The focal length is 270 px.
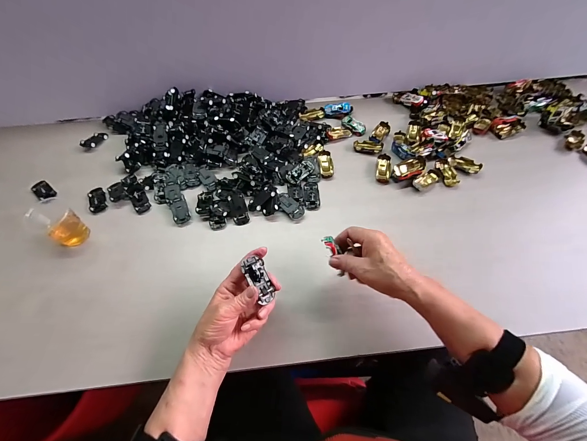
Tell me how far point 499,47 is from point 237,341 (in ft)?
4.071

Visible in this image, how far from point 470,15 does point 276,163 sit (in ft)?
3.245

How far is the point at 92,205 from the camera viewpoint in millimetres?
522

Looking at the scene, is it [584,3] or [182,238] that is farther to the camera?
[584,3]

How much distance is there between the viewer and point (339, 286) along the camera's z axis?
44.5 cm

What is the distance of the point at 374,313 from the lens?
0.424 meters

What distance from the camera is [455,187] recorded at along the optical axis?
20.85 inches

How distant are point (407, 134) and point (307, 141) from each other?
0.235 meters

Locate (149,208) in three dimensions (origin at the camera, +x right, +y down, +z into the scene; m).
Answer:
(-0.283, -0.023, 0.522)

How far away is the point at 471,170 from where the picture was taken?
0.543 meters

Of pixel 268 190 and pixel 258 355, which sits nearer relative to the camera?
pixel 258 355

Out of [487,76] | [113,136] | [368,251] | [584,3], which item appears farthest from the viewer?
[487,76]

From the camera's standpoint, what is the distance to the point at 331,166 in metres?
0.565

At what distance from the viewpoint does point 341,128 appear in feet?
2.047

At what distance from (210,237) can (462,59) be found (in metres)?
1.155

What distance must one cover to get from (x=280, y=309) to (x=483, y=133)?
0.588 metres

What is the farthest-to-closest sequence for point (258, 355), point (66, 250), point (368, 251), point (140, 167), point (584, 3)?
point (584, 3) → point (140, 167) → point (66, 250) → point (258, 355) → point (368, 251)

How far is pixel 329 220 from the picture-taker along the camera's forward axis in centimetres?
50.3

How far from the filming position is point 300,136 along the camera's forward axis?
1.987ft

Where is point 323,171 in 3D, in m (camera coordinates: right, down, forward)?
(0.063, -0.104, 0.560)

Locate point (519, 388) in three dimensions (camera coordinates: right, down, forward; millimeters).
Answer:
(219, 163, 258)

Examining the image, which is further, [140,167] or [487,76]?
[487,76]

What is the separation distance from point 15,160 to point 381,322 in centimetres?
83.3
